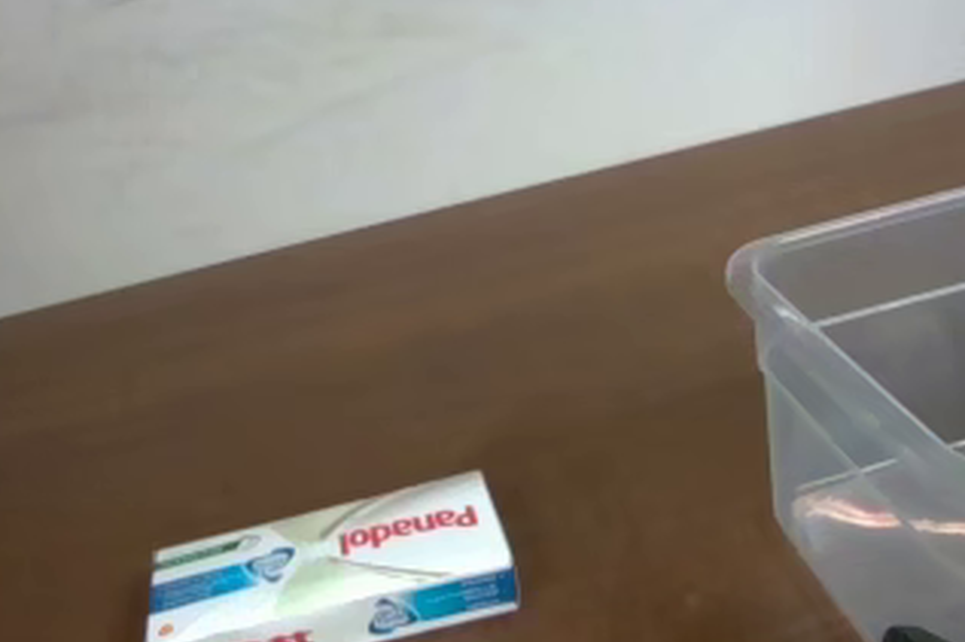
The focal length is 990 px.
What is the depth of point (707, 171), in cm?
61.0
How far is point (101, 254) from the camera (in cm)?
63.0
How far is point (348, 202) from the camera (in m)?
0.64
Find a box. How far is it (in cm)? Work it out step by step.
Location: (382, 567)
Edge pixels: (146, 626), (504, 538)
Size in pixels = √((504 - 146)² + (626 - 538)²) = 369 px
Physical size ≈ 12.2 cm
Depth = focal length × physical size / size in pixels = 990 × 12.2 / 369 = 32.7 cm
